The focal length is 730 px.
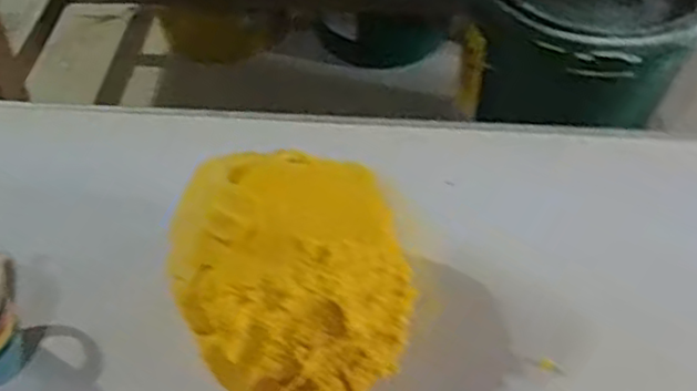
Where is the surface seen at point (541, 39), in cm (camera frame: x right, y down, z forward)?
(31.9, -26.0, 133.1)

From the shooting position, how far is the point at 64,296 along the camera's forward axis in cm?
69.4

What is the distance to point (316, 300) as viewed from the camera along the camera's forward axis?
0.588m

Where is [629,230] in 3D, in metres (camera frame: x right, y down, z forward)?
(0.262, 0.037, 0.732)

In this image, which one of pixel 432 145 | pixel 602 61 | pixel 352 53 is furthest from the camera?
pixel 352 53

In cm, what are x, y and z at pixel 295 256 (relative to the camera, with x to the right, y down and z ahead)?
(-4.4, 5.0, 58.6)

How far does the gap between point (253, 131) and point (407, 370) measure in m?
0.355

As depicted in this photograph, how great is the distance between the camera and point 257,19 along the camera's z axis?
7.227 feet

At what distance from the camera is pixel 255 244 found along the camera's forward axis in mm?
578

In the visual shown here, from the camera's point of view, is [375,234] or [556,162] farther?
[556,162]

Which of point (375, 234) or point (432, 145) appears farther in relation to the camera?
point (432, 145)

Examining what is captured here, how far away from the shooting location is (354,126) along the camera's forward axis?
0.888 m

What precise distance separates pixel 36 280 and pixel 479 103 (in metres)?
1.057

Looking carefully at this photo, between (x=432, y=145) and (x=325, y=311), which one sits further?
(x=432, y=145)

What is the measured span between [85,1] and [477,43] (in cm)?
113.0

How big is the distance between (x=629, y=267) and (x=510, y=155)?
177mm

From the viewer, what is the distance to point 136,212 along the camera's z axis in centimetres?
75.5

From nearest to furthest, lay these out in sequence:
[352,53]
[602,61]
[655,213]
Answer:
[655,213], [602,61], [352,53]

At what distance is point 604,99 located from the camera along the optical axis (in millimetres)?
1415

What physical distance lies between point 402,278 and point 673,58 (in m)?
0.971

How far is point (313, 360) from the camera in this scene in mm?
593

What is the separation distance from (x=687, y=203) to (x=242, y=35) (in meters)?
1.684

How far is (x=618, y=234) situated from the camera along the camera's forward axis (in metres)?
0.732
